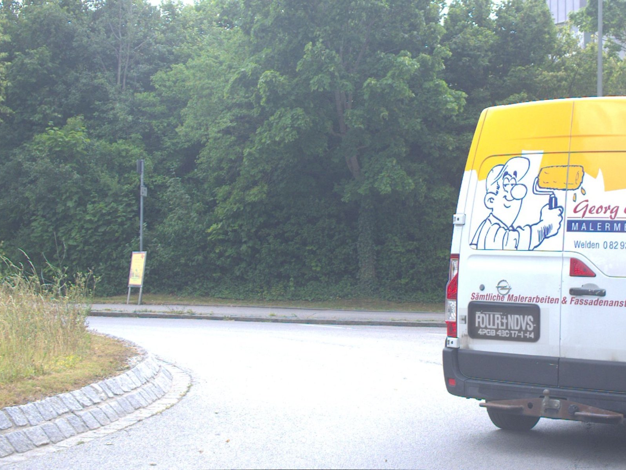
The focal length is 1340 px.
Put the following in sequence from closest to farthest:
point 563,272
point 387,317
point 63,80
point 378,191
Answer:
1. point 563,272
2. point 387,317
3. point 378,191
4. point 63,80

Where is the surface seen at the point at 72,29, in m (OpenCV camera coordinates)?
(-6.51, -5.52, 36.20)

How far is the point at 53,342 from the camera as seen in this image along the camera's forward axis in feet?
41.6

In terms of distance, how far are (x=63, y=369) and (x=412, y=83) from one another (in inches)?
725

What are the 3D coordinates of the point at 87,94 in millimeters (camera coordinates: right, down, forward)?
(-5950, -3690, 35379)

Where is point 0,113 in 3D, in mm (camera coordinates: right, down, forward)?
(-8094, -3119, 34677)

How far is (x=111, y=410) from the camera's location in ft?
33.2

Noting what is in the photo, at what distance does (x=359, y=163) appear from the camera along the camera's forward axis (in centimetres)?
3195

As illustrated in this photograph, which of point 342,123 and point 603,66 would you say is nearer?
point 342,123

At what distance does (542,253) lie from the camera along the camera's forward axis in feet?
29.7

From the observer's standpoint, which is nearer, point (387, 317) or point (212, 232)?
point (387, 317)

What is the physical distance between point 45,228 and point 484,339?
1086 inches

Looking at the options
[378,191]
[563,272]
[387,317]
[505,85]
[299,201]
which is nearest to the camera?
[563,272]

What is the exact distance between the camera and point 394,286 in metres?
31.8

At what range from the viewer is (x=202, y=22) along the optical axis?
38329 millimetres

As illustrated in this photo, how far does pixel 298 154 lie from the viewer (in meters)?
31.9

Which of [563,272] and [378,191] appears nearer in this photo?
[563,272]

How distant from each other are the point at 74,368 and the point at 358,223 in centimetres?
2092

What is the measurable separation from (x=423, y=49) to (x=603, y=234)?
22.5m

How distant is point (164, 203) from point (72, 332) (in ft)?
68.4

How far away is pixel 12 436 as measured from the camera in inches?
340

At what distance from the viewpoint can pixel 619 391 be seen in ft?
28.5

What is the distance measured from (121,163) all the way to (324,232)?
598 centimetres
